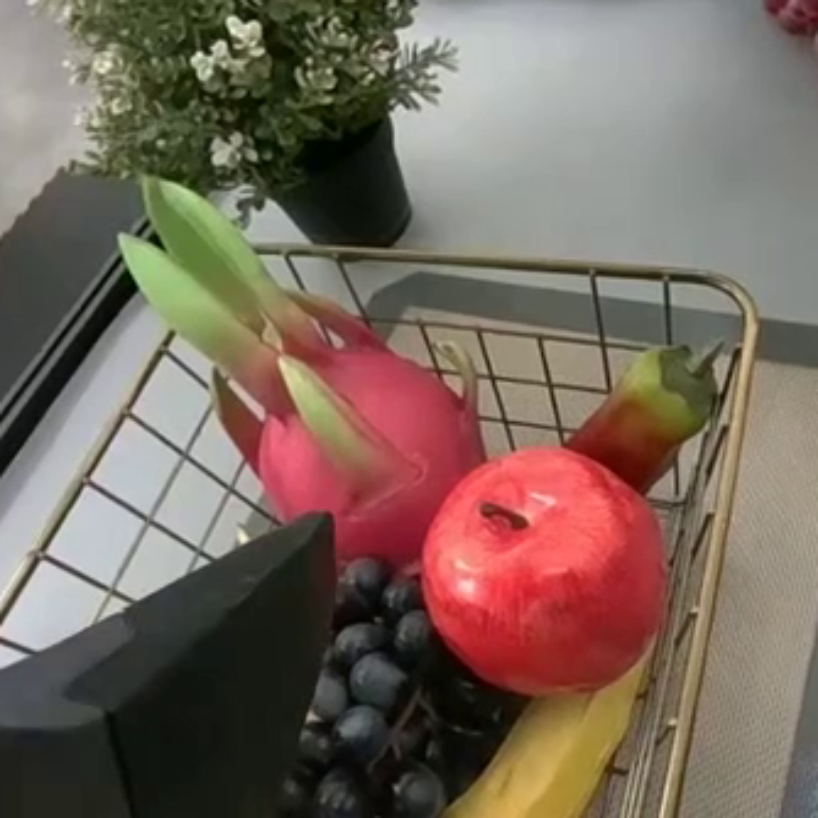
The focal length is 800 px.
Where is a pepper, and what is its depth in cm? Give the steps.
Position in the image: (647, 412)
Opposite edges: (623, 377), (693, 435)
Span in the image = √((693 - 623)² + (435 - 377)²) = 91 px
True span ≈ 3.0 cm
Distance from the camera = focal length · true span / span in the image = 800 · 3.0 / 91 = 26.4 cm
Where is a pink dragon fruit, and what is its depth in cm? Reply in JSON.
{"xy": [351, 439], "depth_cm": 27.3}
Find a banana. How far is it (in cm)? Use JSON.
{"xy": [537, 757], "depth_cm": 27.0}
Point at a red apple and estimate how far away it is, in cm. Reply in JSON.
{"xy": [544, 569], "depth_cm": 23.5}
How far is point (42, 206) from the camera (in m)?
2.13
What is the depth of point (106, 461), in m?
0.45
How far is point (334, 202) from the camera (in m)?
0.43
